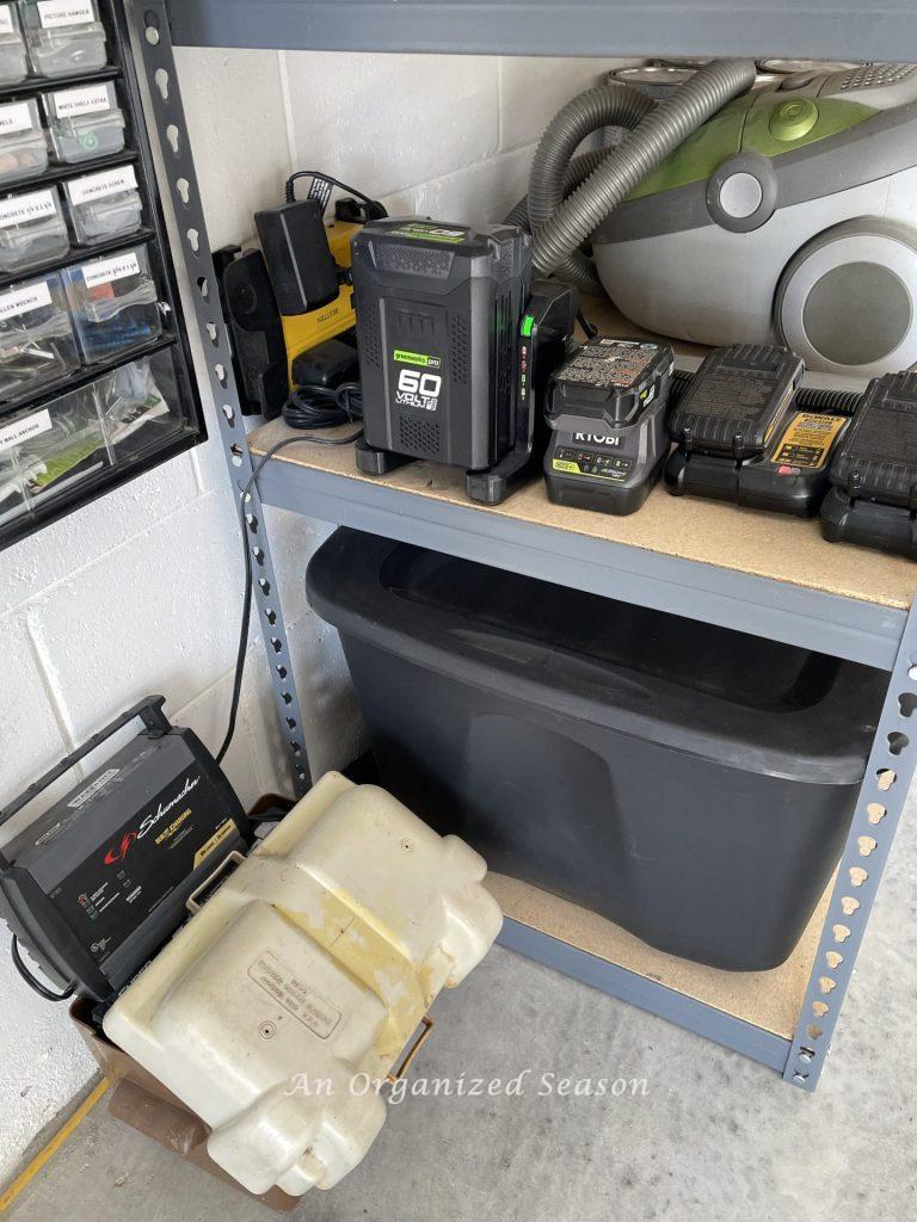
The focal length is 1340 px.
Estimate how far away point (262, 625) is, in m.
1.635
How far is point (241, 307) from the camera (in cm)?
142.4
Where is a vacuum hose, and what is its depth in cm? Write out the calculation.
Position in the image: (615, 167)
Edge pixels: (531, 251), (750, 60)
Apparent size = √((750 − 531)² + (251 − 60)²) = 291 px
Actual size ≈ 34.9 cm
Depth = focal length × actual size ÷ apparent size = 1340 × 34.9 ÷ 291 = 160.7 cm
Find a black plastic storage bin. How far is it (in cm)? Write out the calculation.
Position in the image: (605, 745)
Edge pixels: (312, 603), (835, 857)
Apparent size = √((835 − 312)² + (857 − 603)²) = 581 px
Actual size ≈ 63.2 cm
Depth = focal length × actual size ÷ apparent size = 1340 × 63.2 ÷ 581 = 145.8 cm
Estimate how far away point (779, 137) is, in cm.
151.9
